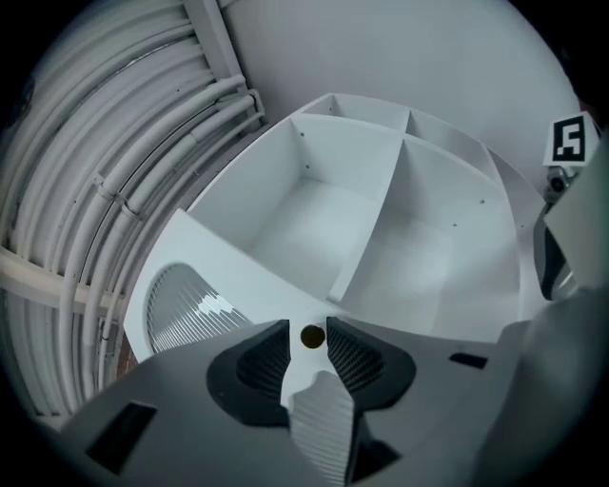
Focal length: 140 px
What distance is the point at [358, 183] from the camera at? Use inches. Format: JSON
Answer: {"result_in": 17.3}
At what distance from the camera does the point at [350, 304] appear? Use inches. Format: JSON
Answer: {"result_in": 13.5}
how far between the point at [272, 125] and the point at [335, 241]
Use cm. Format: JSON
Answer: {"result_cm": 122.0}
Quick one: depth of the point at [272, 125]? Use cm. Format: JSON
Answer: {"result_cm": 100.8}
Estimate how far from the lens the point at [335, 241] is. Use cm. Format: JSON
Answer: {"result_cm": 42.1}
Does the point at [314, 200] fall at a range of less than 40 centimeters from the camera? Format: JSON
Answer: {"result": false}
